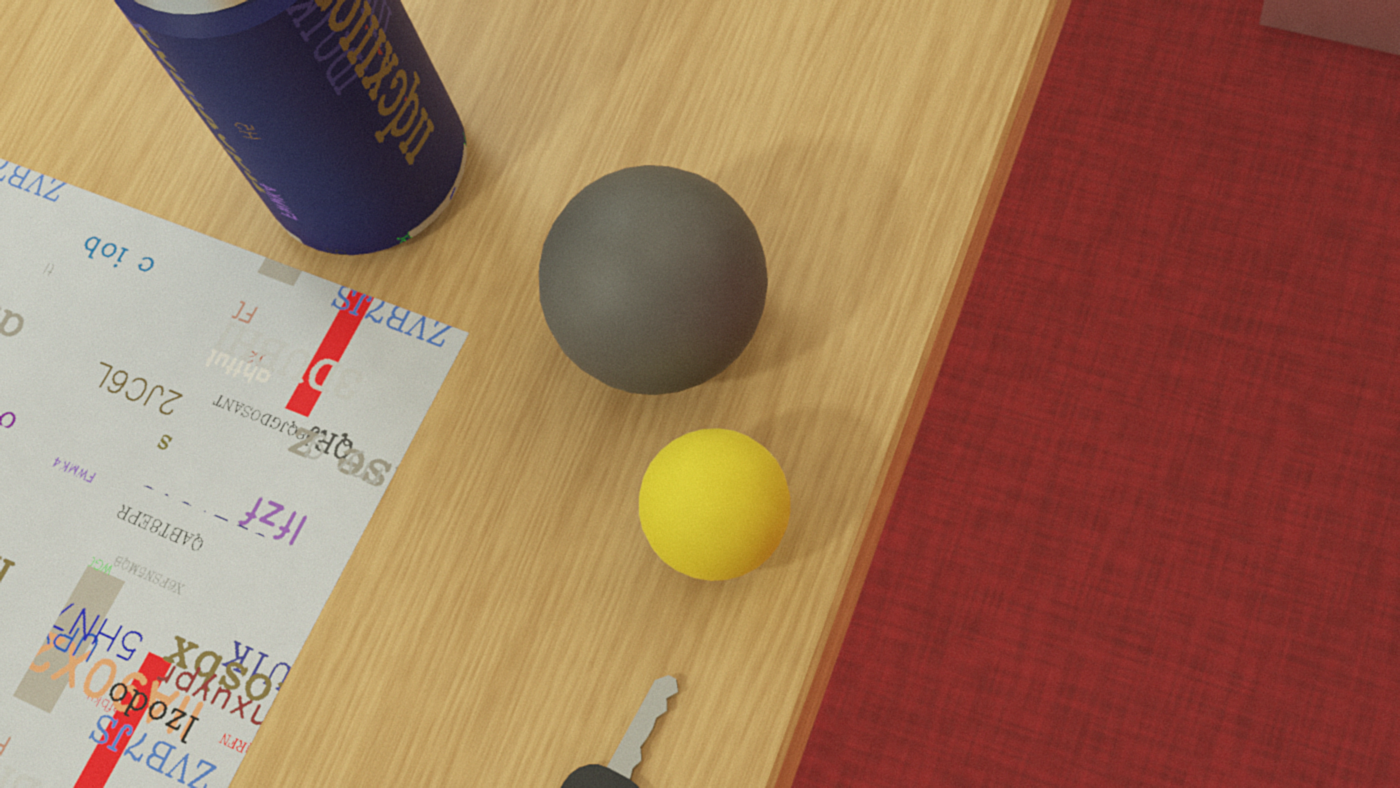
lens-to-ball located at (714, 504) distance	50.9 cm.
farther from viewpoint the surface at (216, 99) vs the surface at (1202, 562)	The surface at (1202, 562).
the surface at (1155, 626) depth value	144.9 cm.
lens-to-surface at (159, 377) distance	59.9 cm.
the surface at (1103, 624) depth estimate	145.6 cm.
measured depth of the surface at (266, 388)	59.1 cm.
